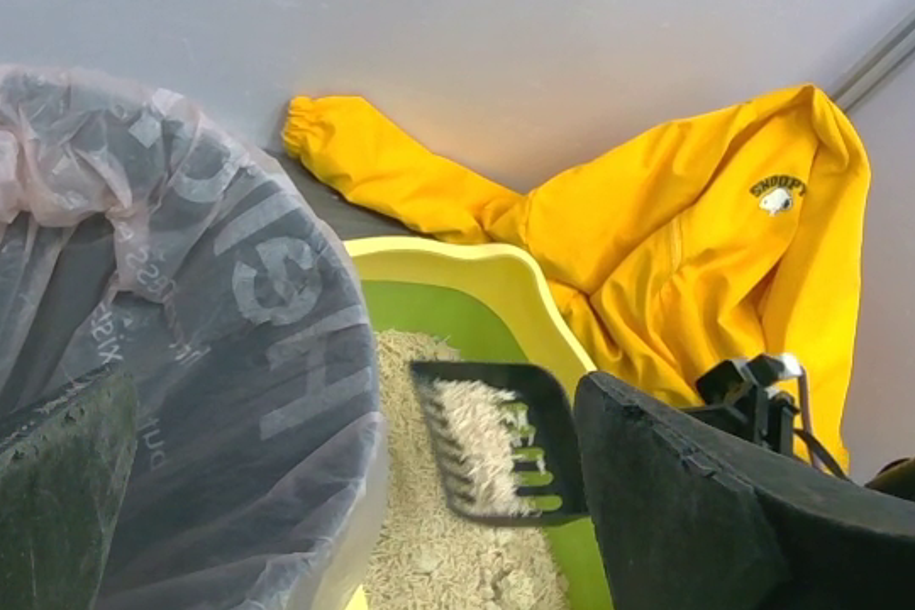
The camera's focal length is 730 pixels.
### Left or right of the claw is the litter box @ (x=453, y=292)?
right

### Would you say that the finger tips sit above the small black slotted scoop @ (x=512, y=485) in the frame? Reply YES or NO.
YES

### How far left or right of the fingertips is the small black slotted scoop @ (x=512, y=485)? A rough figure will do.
8 cm to the right

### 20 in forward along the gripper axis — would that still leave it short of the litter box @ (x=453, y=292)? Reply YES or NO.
NO

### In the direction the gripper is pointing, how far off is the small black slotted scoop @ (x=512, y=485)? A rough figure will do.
approx. 10 cm

